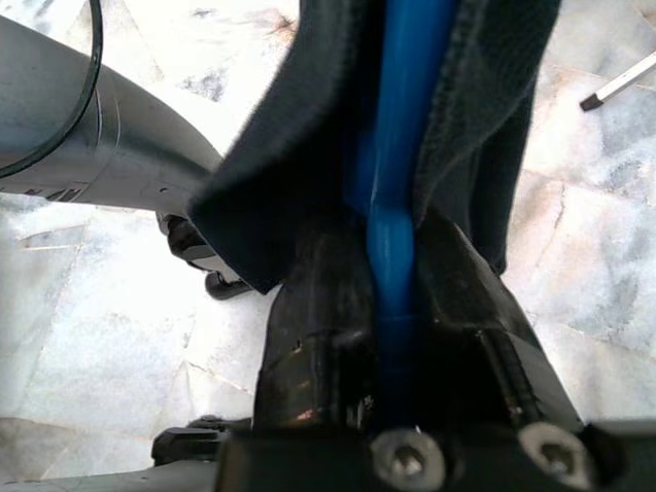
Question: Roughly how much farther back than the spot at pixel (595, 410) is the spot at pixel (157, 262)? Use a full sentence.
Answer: The distance from the camera to the spot at pixel (157, 262) minus the distance to the spot at pixel (595, 410) comes out to 4.9 inches.

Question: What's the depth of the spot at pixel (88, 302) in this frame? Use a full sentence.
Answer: The spot at pixel (88, 302) appears at a camera distance of 31.7 inches.

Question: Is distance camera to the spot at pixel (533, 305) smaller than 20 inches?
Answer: No

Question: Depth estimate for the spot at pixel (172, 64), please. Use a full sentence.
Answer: The z-distance from the camera to the spot at pixel (172, 64) is 37.1 inches.

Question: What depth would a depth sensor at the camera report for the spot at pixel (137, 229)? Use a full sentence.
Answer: The camera's distance to the spot at pixel (137, 229) comes out to 32.9 inches.

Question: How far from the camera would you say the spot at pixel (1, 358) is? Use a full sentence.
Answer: The depth of the spot at pixel (1, 358) is 31.0 inches.

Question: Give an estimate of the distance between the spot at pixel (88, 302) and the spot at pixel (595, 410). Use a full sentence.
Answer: The real-world distance between the spot at pixel (88, 302) and the spot at pixel (595, 410) is approximately 36.4 inches.

